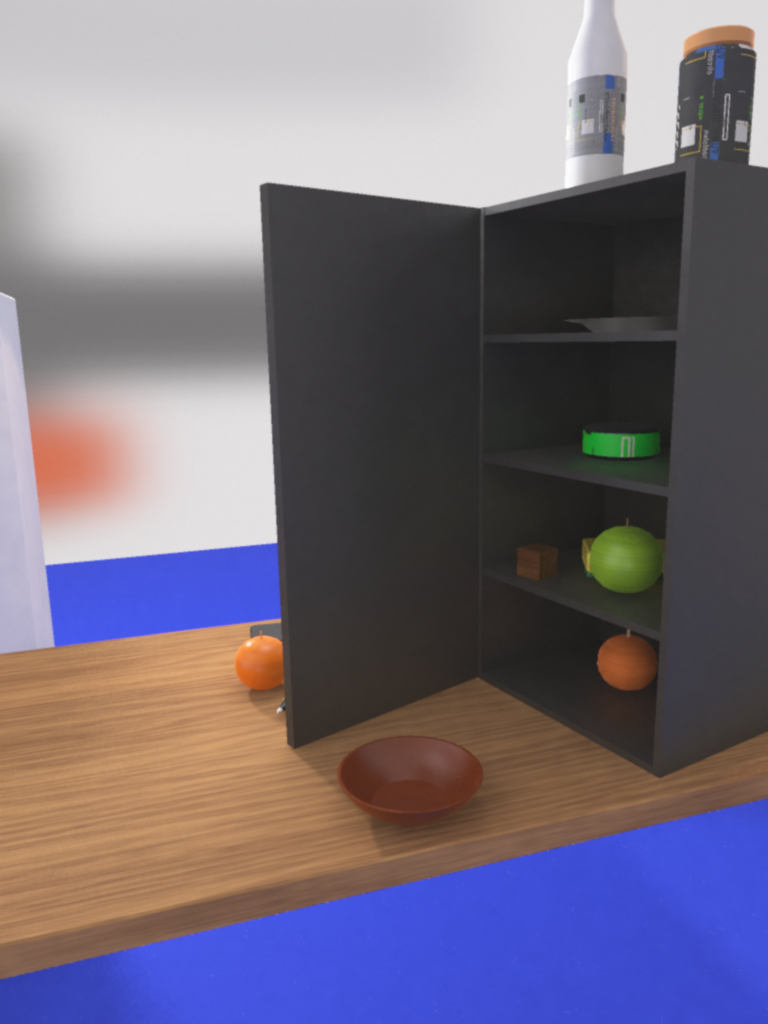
Looking at the cube near (x=537, y=561) and the jar near (x=716, y=95), the camera sits closer to the jar.
The actual distance between the jar near (x=716, y=95) and the can near (x=621, y=441) is close to 34.3 cm.
The distance between the lens and the bowl near (x=410, y=779) is 78.9 cm.
From the viewpoint, the spot at pixel (x=60, y=1015) is farther than the can near (x=621, y=441) by approximately 77.6 cm.
The distance from the camera to the spot at pixel (x=699, y=160) comes out to 67.2 cm.
Relative to the camera, the spot at pixel (x=491, y=622) sits at a depth of 101.8 cm.
Taking depth into account, the spot at pixel (x=60, y=1015) and the bowl near (x=410, y=779) are 136.6 cm apart.
As for the spot at pixel (x=585, y=661) and the spot at pixel (x=466, y=836), the farther away is the spot at pixel (x=585, y=661).
